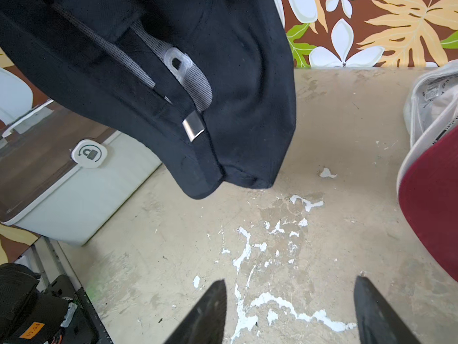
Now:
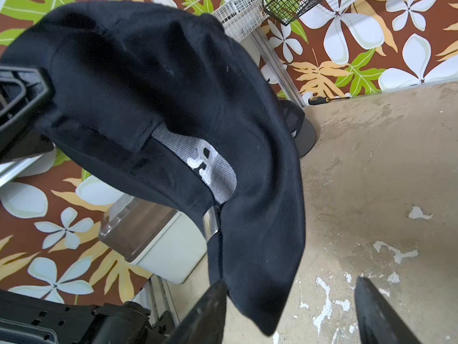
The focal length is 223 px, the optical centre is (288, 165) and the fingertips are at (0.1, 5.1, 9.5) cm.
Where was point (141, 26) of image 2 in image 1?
out of view
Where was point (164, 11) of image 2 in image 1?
out of view
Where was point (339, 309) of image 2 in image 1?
[257, 250]
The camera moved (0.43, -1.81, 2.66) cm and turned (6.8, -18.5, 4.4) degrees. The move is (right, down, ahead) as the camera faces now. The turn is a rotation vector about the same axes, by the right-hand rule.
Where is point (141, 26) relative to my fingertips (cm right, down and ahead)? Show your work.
Match in image 1: out of view, so can't triangulate
Estimated depth ≈ 13.2 cm
Right of the camera ≈ -8.8 cm
Down from the camera ≈ -7.6 cm
From the fingertips = (right, down, depth) − fingertips = (-8.8, -7.6, 13.2) − (0.1, 5.1, 9.5) = (-8.9, -12.7, 3.7) cm
Between the fingers? no
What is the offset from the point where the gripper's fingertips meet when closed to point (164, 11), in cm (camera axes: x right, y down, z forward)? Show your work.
Match in image 1: out of view, so can't triangulate
Estimated depth ≈ 12.7 cm
Right of the camera ≈ -7.1 cm
Down from the camera ≈ -8.1 cm
From the fingertips = (right, down, depth) − fingertips = (-7.1, -8.1, 12.7) − (0.1, 5.1, 9.5) = (-7.2, -13.2, 3.2) cm
Between the fingers? no
